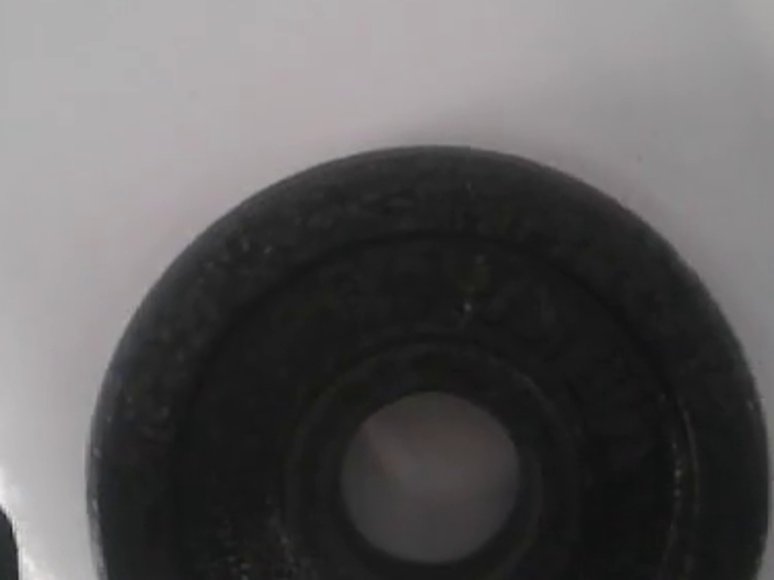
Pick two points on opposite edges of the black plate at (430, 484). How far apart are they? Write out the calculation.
Real size ~ 9.5 cm
Edges: (91, 486), (766, 486)
Size in the image = 766 - 91 = 675 px
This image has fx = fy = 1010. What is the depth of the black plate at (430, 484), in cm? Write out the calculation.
Distance from the camera = focal length * real size / size in the image = 1010 * 9.5 / 675 = 14.2 cm
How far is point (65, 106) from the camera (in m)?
0.16
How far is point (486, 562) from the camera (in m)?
0.15
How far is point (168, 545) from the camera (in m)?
0.14
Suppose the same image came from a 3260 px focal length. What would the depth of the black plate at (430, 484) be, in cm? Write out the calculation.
Distance from the camera = focal length * real size / size in the image = 3260 * 9.5 / 675 = 45.9 cm
